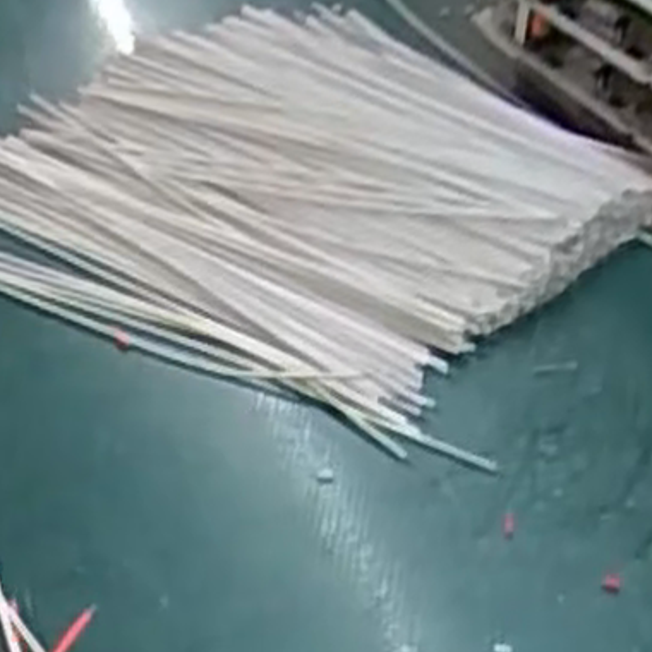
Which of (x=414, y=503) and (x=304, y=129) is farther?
(x=304, y=129)

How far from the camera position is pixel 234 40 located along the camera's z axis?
39.0cm

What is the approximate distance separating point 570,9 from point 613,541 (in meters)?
0.153

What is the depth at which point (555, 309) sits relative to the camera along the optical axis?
1.011 feet

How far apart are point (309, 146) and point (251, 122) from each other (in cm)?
2.0

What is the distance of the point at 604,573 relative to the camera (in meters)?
0.251

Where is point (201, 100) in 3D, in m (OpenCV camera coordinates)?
(-0.033, -0.060, 0.370)

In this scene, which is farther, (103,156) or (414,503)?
(103,156)

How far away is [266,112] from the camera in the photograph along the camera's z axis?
361 mm

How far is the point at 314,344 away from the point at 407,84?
10.3cm

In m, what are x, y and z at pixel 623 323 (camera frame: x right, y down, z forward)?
(0.064, 0.000, 0.305)

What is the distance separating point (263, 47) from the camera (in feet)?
1.266

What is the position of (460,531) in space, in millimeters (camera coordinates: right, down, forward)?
(25, 39, 259)

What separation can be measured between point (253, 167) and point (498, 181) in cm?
6.2

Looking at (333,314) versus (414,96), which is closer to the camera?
(333,314)

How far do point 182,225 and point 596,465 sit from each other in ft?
0.408

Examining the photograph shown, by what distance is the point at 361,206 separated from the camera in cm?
33.2

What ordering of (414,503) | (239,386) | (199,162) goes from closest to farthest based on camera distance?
(414,503), (239,386), (199,162)

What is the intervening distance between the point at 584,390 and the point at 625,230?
0.179 feet

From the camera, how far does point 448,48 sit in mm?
410

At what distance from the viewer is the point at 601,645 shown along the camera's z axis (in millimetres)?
239

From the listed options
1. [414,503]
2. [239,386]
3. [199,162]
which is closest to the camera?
[414,503]

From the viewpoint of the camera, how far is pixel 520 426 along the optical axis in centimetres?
28.0
